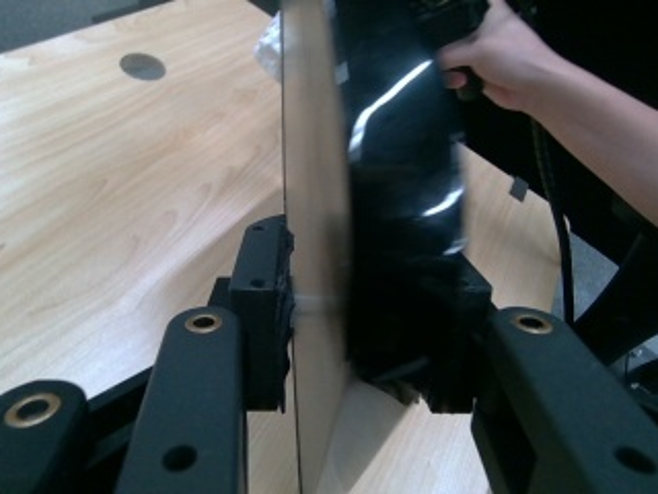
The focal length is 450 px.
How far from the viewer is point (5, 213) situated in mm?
324

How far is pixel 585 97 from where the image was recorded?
0.395 metres

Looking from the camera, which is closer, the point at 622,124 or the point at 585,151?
the point at 622,124

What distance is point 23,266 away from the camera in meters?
0.306

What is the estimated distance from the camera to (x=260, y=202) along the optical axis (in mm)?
427

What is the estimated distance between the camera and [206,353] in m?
0.066

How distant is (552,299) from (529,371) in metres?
0.493

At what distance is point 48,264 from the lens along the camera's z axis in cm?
31.3

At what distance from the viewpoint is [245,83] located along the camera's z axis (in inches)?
20.85

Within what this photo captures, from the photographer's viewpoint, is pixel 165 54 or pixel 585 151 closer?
pixel 585 151

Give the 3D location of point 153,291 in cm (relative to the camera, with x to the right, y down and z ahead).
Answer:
(-13.5, 3.4, 33.3)

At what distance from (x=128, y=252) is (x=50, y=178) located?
0.319 feet

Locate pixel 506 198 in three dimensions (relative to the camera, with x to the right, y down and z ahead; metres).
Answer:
(0.225, -0.062, 0.588)

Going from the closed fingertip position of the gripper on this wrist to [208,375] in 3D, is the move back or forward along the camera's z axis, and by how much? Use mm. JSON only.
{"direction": "back", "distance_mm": 50}

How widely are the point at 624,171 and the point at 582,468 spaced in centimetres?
43.2

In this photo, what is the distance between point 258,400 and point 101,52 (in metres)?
0.516

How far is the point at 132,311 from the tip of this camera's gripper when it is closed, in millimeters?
256

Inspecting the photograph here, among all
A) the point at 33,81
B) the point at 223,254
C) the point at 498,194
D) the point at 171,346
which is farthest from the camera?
the point at 498,194

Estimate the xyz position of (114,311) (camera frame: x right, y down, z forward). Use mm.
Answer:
(-156, 47, 313)

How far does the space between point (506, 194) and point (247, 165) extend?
13.45 inches

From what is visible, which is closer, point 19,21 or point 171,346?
point 171,346

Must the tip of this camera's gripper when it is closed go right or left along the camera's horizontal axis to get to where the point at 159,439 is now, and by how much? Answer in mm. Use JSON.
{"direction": "left", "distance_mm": 21}

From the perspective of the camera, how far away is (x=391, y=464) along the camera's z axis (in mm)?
327

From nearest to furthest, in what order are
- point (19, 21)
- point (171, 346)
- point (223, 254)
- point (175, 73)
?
point (171, 346), point (223, 254), point (175, 73), point (19, 21)

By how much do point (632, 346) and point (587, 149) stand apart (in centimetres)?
29.7

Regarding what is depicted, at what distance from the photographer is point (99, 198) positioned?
1.190 ft

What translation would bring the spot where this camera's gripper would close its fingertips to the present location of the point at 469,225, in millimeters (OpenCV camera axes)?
(160, -27, 416)
